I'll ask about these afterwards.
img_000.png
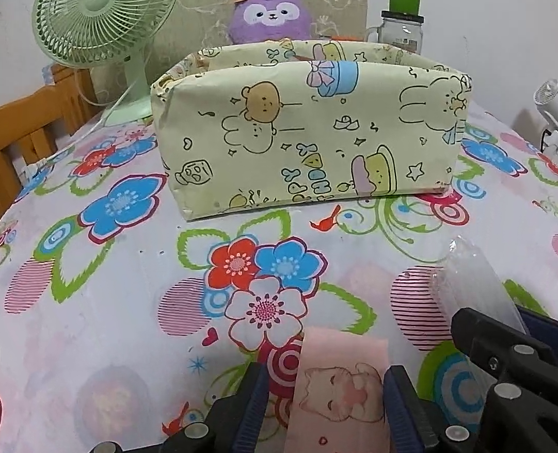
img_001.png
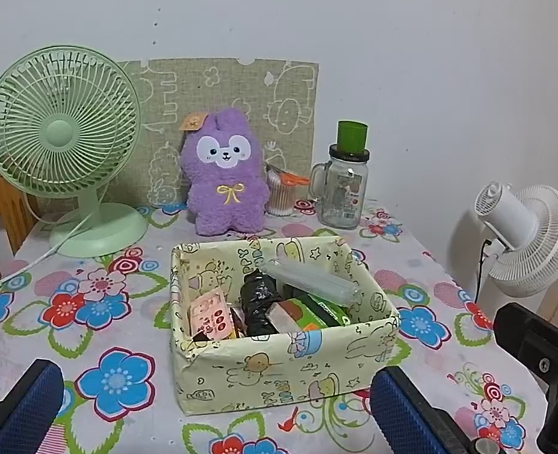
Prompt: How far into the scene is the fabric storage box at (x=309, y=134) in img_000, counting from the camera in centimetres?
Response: 17.9 cm.

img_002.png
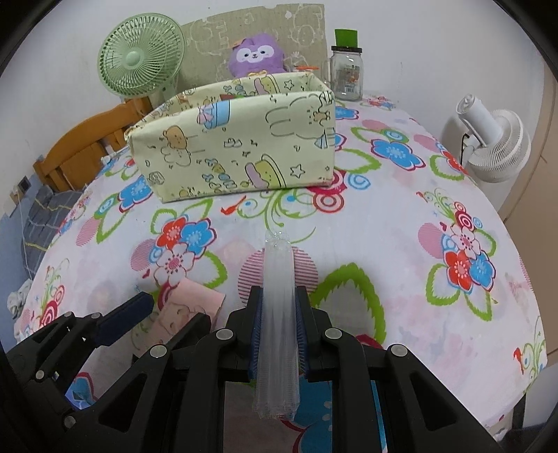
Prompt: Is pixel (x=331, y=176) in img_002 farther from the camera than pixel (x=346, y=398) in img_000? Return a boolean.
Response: True

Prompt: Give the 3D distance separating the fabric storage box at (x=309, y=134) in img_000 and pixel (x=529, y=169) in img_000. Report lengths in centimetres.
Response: 26.9 cm.

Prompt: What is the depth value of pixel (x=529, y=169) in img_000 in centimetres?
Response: 26.9 cm.

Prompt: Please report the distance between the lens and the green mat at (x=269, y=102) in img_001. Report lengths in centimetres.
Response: 67.6 cm.

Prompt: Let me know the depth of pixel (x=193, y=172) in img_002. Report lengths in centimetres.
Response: 19.0 cm.

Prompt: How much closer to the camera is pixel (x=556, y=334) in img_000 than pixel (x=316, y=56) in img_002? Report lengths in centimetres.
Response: 34.4 cm.

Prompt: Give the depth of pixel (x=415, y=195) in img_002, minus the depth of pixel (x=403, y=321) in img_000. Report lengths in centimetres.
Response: 5.0 cm.

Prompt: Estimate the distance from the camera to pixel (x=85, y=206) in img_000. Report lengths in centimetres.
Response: 26.1 cm.

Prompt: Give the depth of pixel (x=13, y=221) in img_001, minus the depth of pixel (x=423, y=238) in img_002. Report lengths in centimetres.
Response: 42.9 cm.

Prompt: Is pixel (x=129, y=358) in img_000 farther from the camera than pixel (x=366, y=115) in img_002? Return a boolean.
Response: False

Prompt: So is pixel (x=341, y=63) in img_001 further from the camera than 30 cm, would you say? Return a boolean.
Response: True

